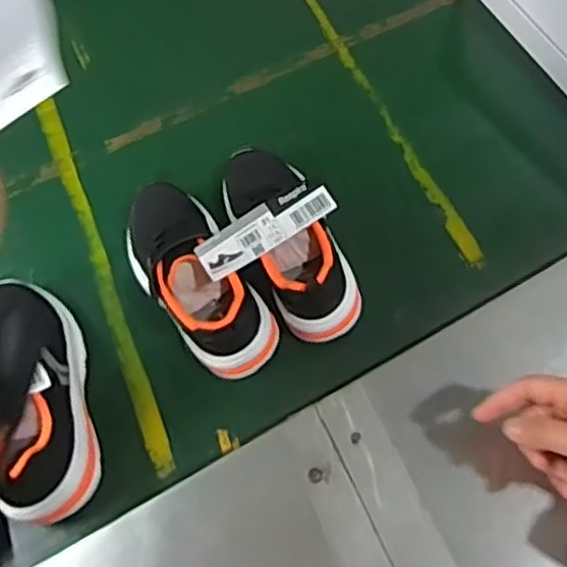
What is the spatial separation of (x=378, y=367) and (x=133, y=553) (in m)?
0.239

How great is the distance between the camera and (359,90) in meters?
0.761

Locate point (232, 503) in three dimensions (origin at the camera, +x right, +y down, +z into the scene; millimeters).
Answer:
(-36, 174, 599)

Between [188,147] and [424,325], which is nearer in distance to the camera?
[424,325]

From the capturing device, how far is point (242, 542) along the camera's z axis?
0.590 meters

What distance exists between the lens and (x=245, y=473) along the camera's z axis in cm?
60.4

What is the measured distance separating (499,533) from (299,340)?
23.9 cm

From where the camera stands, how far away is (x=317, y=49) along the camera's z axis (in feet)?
2.577

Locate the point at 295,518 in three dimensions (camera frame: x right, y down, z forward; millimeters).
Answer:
(15, 186, 588)

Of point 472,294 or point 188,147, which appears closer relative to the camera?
point 472,294

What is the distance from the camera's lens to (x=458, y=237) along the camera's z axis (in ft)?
2.224

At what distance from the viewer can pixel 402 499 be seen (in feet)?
1.895

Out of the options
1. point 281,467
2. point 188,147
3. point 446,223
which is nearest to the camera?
point 281,467

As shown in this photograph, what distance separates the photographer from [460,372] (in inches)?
23.71

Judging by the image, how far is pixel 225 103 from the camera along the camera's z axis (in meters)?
0.776

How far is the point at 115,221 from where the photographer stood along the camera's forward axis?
0.744 metres

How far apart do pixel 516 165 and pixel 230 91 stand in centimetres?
35.3

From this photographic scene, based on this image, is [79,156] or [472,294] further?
[79,156]

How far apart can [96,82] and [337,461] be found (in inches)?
20.49

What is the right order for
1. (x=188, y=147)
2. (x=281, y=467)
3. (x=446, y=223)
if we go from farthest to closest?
(x=188, y=147) → (x=446, y=223) → (x=281, y=467)

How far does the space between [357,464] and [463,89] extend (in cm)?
46.3

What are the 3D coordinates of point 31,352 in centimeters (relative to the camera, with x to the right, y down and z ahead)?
(-15.5, 3.8, 46.0)

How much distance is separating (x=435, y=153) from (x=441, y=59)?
0.121 meters
